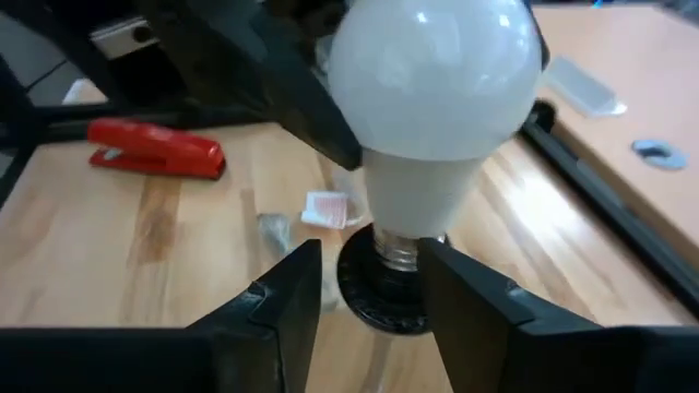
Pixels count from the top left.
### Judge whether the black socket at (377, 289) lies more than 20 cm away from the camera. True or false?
False

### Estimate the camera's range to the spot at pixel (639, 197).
48.9 cm

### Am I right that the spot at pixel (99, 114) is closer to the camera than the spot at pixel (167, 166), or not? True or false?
False

